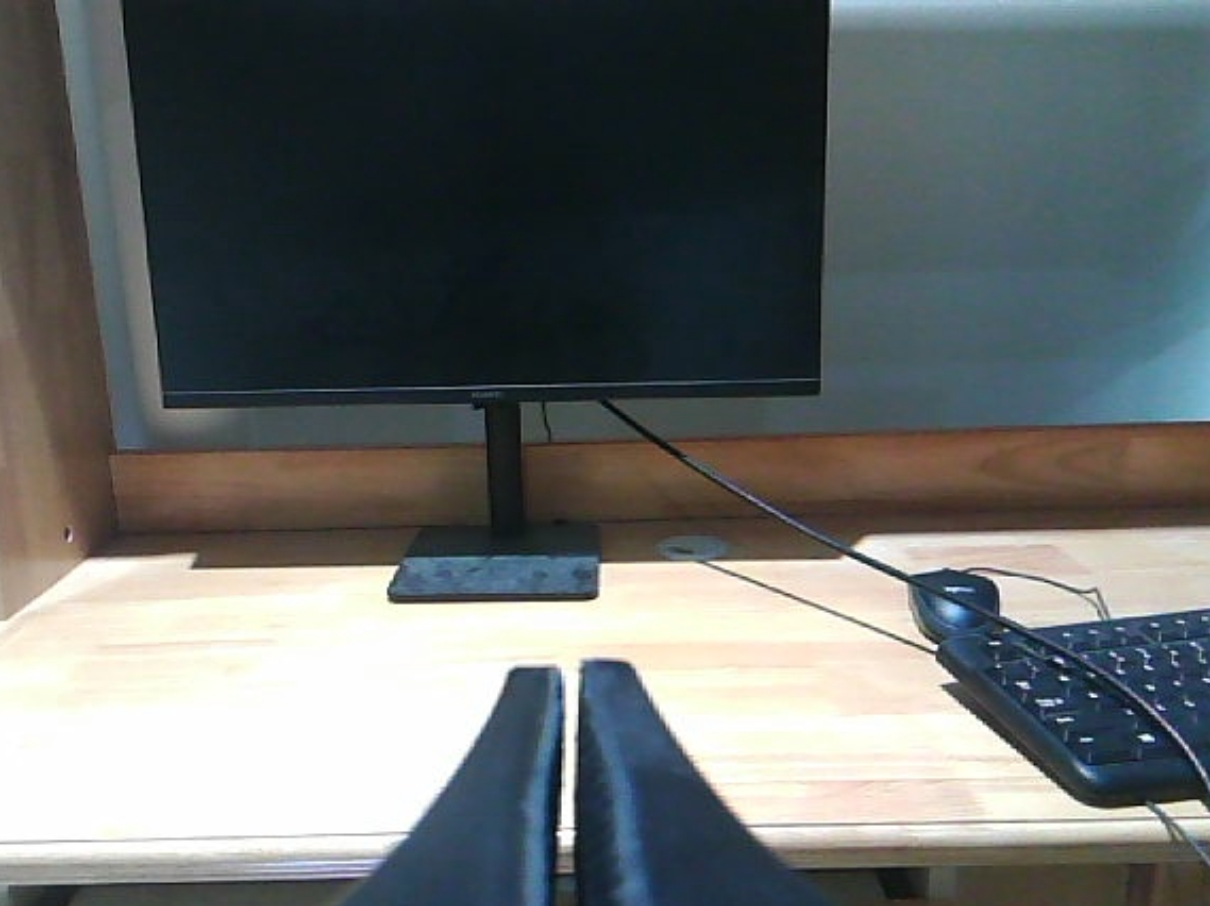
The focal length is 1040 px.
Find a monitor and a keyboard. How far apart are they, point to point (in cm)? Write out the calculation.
Monitor: pixel (475, 203), depth: about 84.9 cm
Keyboard: pixel (1119, 692), depth: about 62.5 cm
Offset in the image plane: about 53.4 cm
Depth offset = 84.9 - 62.5 = 22.4 cm
Total distance = sqrt(offset in the image plane^2 + depth offset^2) = sqrt(53.4^2 + 22.4^2) = 57.9 cm
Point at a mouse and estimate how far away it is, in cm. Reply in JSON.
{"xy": [951, 611], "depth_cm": 77.9}
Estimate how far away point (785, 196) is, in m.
0.853
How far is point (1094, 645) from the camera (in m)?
0.689
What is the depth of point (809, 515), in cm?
105.8
